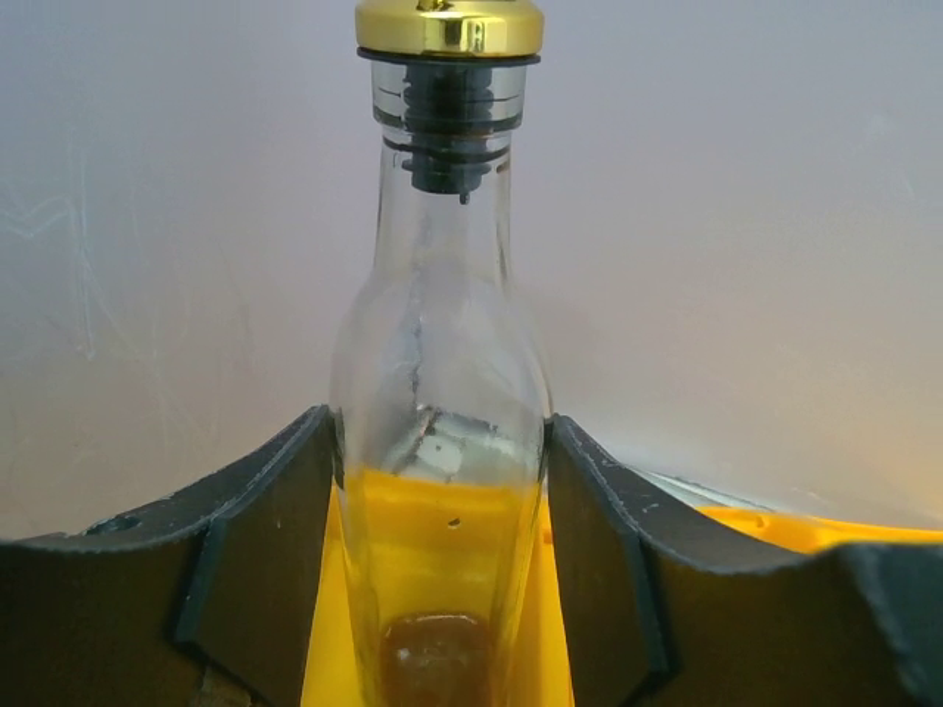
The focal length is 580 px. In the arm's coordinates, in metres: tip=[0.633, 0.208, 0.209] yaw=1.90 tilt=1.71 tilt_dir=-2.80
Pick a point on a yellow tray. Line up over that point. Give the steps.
Yellow tray: pixel (541, 666)
Spot straight below the gripper: (446, 425)
Gap right in the image ≈ 0.040 m
Gap up in the image ≈ -0.022 m
Image right, in the arm's axes = (cos(yaw), sin(yaw)) = (cos(1.90), sin(1.90)) = (-0.323, 0.946)
Image up, in the arm's axes = (-sin(yaw), cos(yaw)) = (-0.946, -0.323)
Move = gap right · image right + gap up · image up = 0.040 · (-0.323, 0.946) + (-0.022) · (-0.946, -0.323) = (0.008, 0.045) m
New position = tip + move = (0.633, 0.208) + (0.008, 0.045) = (0.641, 0.253) m
Distance to move = √(0.008² + 0.045²) = 0.046 m
Already lined up (within 0.02 m)? 0.046 ≥ 0.02, so no
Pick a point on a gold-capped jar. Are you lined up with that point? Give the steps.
Gold-capped jar: pixel (439, 28)
Spot straight below the gripper: (446, 425)
Gap right in the image ≈ -0.006 m
Gap up in the image ≈ 0.015 m
Image right, in the arm's axes = (cos(yaw), sin(yaw)) = (cos(1.90), sin(1.90)) = (-0.323, 0.946)
Image up, in the arm's axes = (-sin(yaw), cos(yaw)) = (-0.946, -0.323)
Move = gap right · image right + gap up · image up = -0.006 · (-0.323, 0.946) + 0.015 · (-0.946, -0.323) = (-0.012, -0.011) m
New position = tip + move = (0.633, 0.208) + (-0.012, -0.011) = (0.621, 0.197) m
Distance to move = √((-0.012)² + (-0.011)²) = 0.016 m
Lined up (within 0.02 m)? 0.016 < 0.02, so yes
